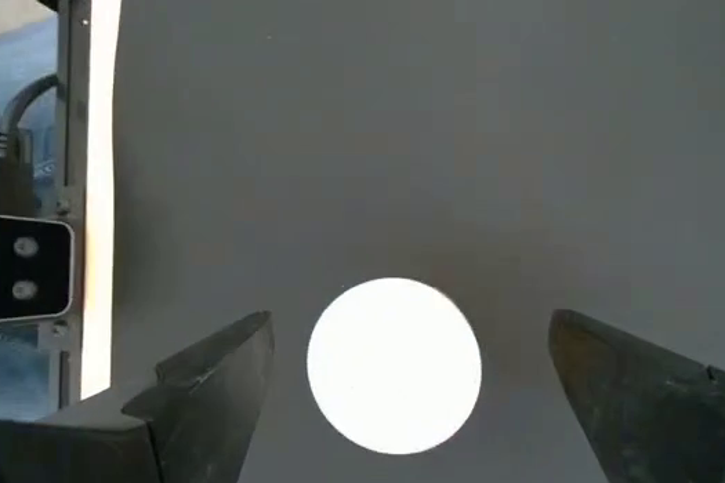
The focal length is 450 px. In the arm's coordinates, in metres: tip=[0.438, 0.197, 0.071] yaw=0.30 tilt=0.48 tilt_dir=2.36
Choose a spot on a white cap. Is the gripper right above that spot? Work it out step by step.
White cap: at (394, 366)
Spot straight below the gripper: (416, 322)
Offset right in the image ≈ -0.005 m
Offset up in the image ≈ -0.011 m
Image right, in the arm's axes = (cos(yaw), sin(yaw)) = (cos(0.30), sin(0.30)) = (0.955, 0.296)
Image up, in the arm's axes = (-sin(yaw), cos(yaw)) = (-0.296, 0.955)
Move = offset right · image right + offset up · image up = -0.005 · (0.955, 0.296) + (-0.011) · (-0.296, 0.955) = (-0.002, -0.012) m
Target = tip + move = (0.438, 0.197) + (-0.002, -0.012) = (0.436, 0.185) m
Length of the move = √((-0.002)² + (-0.012)²) = 0.012 m
Lined up (within 0.02 m)? 0.012 < 0.02, so yes
